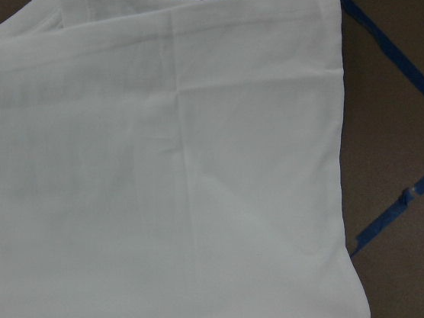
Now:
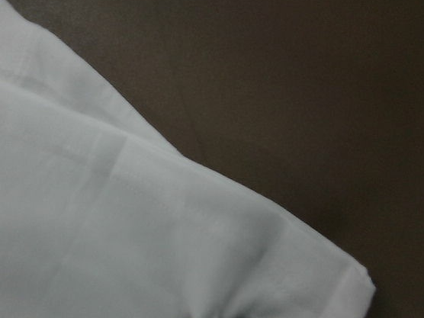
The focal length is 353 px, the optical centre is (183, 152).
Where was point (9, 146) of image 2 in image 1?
[16, 153]
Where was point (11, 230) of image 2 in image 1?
[6, 200]
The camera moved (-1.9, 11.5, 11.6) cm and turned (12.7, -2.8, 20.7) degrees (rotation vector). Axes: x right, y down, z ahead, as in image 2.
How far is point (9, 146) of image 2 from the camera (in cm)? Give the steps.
Same point in image 1: (16, 153)
Lens distortion: small
Corrected for the turn = (16, 153) rotated by (-12.7, 2.8, -20.7) degrees = (55, 288)
Shift in y = 288 − 146 = 142 px
Pixels from centre = 288 − 152 = 136 px
Depth = (focal length × move down − pixels from centre × move ahead) / shift = (353 × 11.5 − 136 × 11.6) / 142 = (4059.5 − 1577.6) / 142 = 2481.9 / 142 = 17.5 cm
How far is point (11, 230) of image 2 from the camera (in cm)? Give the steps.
Same point in image 1: (6, 200)
Lens distortion: small
Corrected for the turn = (6, 200) rotated by (-12.7, 2.8, -20.7) degrees = (58, 341)
Shift in y = 341 − 230 = 111 px
Pixels from centre = 341 − 152 = 189 px
Depth = (focal length × move down − pixels from centre × move ahead) / shift = (353 × 11.5 − 189 × 11.6) / 111 = (4059.5 − 2192.4) / 111 = 1867.1 / 111 = 16.8 cm
